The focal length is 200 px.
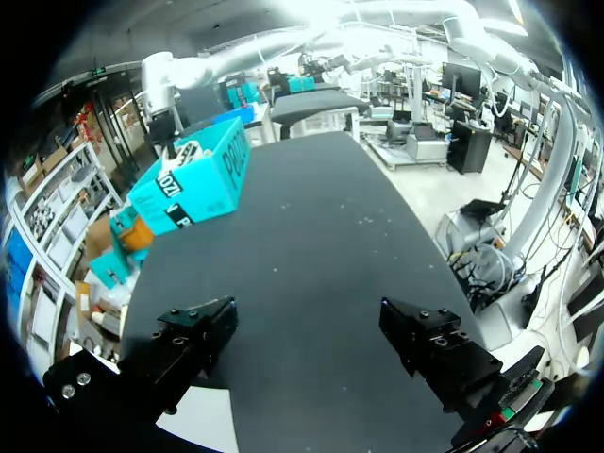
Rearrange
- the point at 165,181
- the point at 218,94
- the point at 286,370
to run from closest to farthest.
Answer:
the point at 286,370, the point at 165,181, the point at 218,94

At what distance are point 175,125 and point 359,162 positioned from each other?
0.572 meters

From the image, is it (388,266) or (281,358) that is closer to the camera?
(281,358)

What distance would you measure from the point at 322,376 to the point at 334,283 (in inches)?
5.56

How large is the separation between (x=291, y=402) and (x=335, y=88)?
9.287 ft

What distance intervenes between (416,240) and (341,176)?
0.853 ft

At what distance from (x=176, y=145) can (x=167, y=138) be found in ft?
0.718

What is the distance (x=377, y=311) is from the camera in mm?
255

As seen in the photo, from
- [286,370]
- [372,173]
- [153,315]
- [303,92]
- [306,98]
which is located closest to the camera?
[286,370]

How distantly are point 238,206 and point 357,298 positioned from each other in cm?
36.1

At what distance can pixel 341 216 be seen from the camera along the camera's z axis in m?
0.398

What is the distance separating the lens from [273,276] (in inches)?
12.83

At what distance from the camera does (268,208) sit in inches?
17.90

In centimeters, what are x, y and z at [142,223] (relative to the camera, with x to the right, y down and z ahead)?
(-132.7, -7.2, 120.3)

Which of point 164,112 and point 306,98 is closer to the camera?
point 164,112

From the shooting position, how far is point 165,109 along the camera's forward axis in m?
0.381

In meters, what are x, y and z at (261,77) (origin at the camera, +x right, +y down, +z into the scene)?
(-1.162, -3.912, 3.854)

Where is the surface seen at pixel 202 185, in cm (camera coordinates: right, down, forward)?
(-23.7, -10.5, 39.7)

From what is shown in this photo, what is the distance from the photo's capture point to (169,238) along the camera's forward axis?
0.446m

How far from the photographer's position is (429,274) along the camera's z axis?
276mm

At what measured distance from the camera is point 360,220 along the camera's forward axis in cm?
38.3

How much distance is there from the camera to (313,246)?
356mm

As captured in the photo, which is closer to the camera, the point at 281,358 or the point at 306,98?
the point at 281,358
